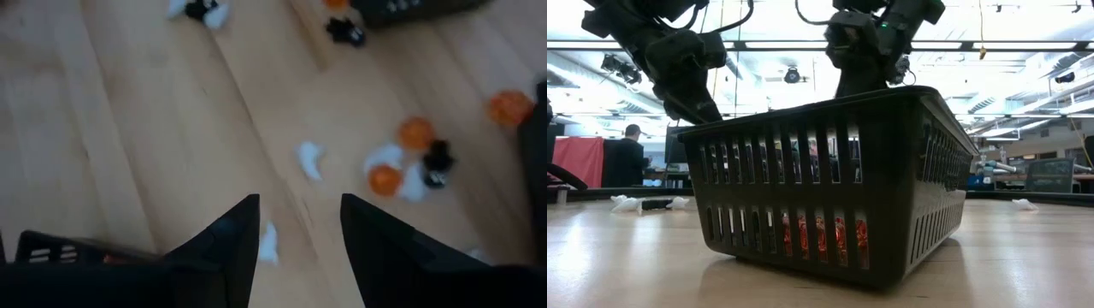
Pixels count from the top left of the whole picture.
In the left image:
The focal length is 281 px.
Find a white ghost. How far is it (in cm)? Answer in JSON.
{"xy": [309, 160], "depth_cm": 22.4}
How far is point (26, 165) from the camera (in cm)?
32.4
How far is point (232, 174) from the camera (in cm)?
25.0
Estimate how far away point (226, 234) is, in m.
0.071
